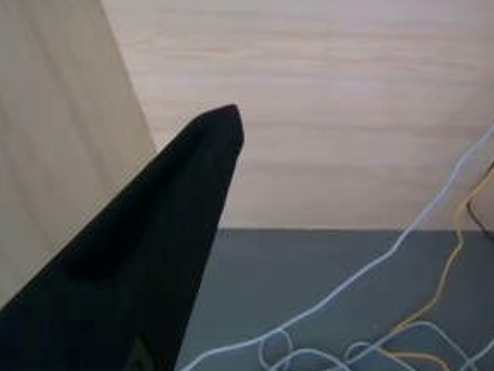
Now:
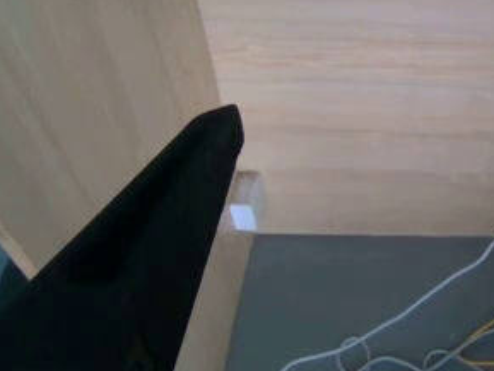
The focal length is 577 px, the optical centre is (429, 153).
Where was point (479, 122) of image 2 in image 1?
[395, 113]
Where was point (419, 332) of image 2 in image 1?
[343, 323]
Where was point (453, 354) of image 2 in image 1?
[375, 346]
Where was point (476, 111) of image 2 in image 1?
[390, 103]
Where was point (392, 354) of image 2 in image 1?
[313, 346]
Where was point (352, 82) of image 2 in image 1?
[263, 74]
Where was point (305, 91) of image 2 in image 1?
[216, 82]
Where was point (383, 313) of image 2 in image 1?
[309, 305]
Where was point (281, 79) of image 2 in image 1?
[191, 70]
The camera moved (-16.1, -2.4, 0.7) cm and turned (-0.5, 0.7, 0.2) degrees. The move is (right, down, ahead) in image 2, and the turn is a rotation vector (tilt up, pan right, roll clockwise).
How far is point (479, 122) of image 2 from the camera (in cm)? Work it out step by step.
In image 1: (395, 113)
Lens distortion: small
Corrected for the turn = (395, 113) rotated by (0.5, -0.7, -0.2) degrees = (388, 108)
Shift in x = 388 - 479 = -91 px
Pixels from centre = 388 - 429 = -41 px
Depth = (focal length × move right - pixels from centre × move ahead) / shift = (577 × (-16.1) - (-41) × 0.7) / (-91) = (-9289.7 - (-28.7)) / (-91) = -9261 / (-91) = 101.8 cm
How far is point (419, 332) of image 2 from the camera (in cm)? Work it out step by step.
In image 1: (343, 323)
Lens distortion: small
Corrected for the turn = (343, 323) rotated by (0.5, -0.7, -0.2) degrees = (337, 318)
Shift in x = 337 - 419 = -82 px
Pixels from centre = 337 - 429 = -92 px
Depth = (focal length × move right - pixels from centre × move ahead) / shift = (577 × (-16.1) - (-92) × 0.7) / (-82) = (-9289.7 - (-64.4)) / (-82) = -9225.3 / (-82) = 112.5 cm
